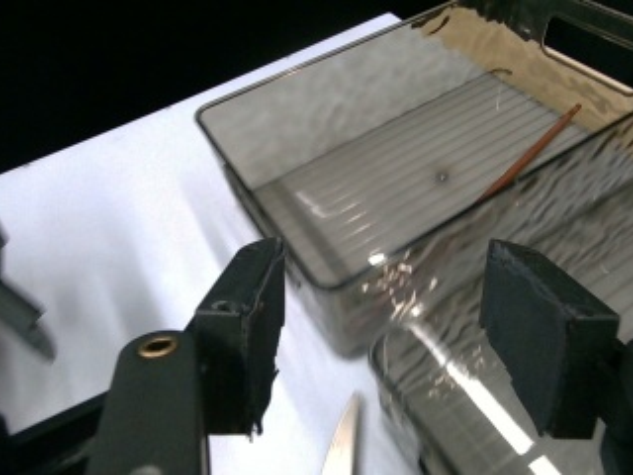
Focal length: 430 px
line length pixel (432, 177) to the brown chopstick near (529, 151) ... 7.2 cm
pixel (26, 327) z-depth ... 18.8 cm
depth at the brown chopstick near (529, 151) ... 29.5 cm
depth reading for pixel (24, 408) ... 24.3 cm
viewer distance to pixel (432, 177) ... 29.7 cm
distance between pixel (546, 66) and pixel (26, 327) ... 37.3 cm
nearest to cam (pixel (173, 307)|pixel (546, 66)) ... pixel (173, 307)
distance from camera to pixel (93, 363) ... 25.4 cm
